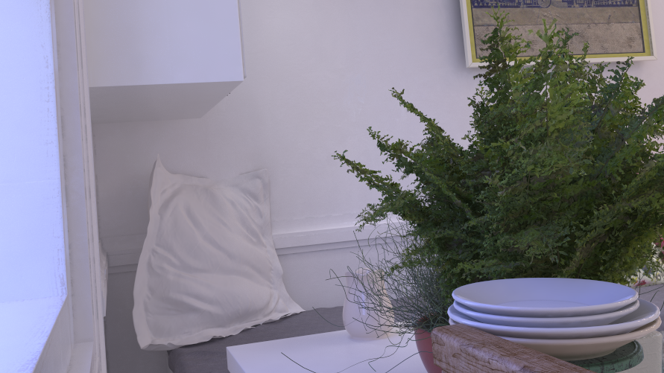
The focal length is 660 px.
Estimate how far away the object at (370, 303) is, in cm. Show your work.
Endpoints: (365, 268), (365, 339)
Actual size ≈ 16.0 cm
Apparent size = 339 − 268 = 71 px
Distance from the camera = focal length × actual size ÷ apparent size = 660 × 16.0 ÷ 71 = 148.7 cm
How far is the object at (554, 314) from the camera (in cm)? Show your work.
Endpoints: (446, 311), (661, 322)
Actual size ≈ 17.9 cm
Apparent size = √((661 − 446)² + (322 − 311)²) = 215 px
Distance from the camera = focal length × actual size ÷ apparent size = 660 × 17.9 ÷ 215 = 54.9 cm
